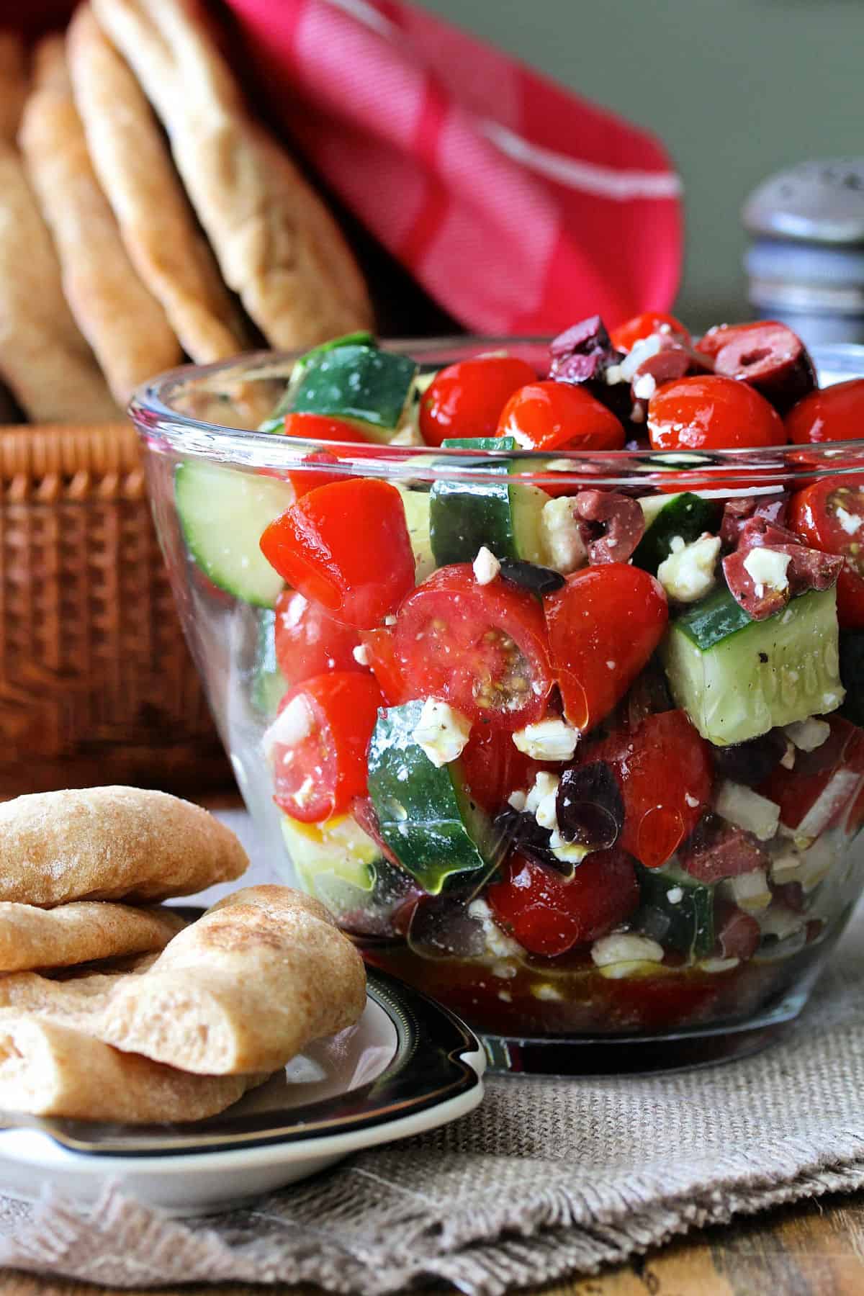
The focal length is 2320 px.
camera range to the pita bread wedge at (88, 236) (cm): 53.5
distance between the cucumber slice with green peel at (424, 806) and the kalamata olive slice at (763, 359) (cm): 10.7
range to the kalamata olive slice at (763, 359) (cm): 42.2
depth to the cherry tomato half at (603, 635) (cm): 37.4
sensor-to-spot at pixel (524, 758) distance (cm): 38.4
